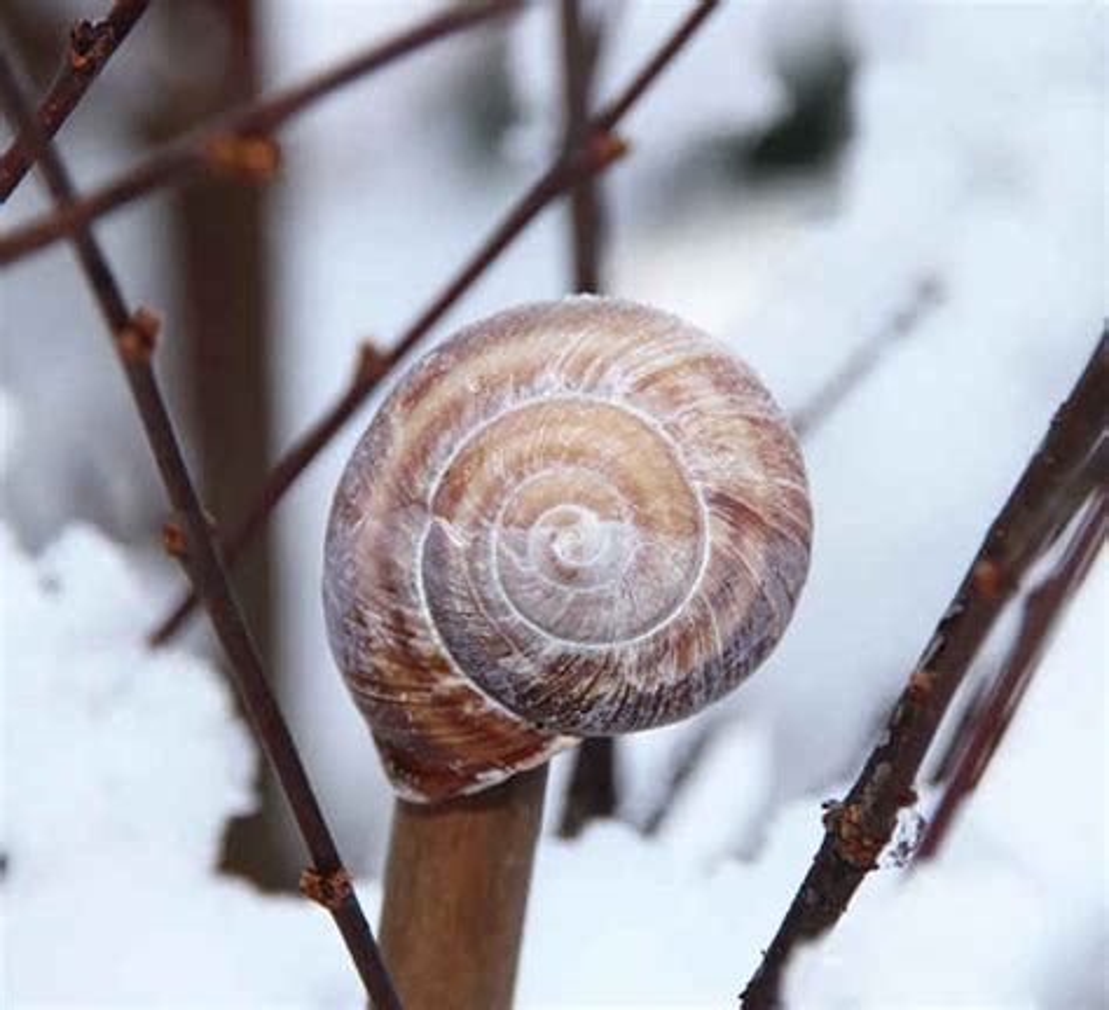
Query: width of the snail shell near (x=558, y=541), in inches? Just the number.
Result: 1.5
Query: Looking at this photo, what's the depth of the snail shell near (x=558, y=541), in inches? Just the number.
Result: 10.1
